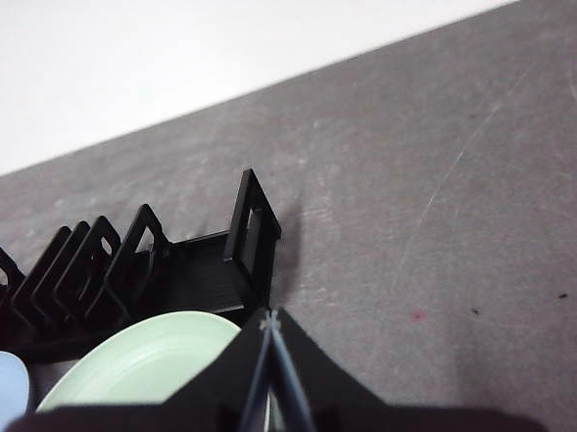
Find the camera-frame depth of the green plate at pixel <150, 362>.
34.0 cm
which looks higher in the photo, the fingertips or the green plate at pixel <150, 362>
The fingertips
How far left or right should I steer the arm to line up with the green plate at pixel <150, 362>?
Left 9.2 cm
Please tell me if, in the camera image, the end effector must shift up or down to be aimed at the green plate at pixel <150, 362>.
Down
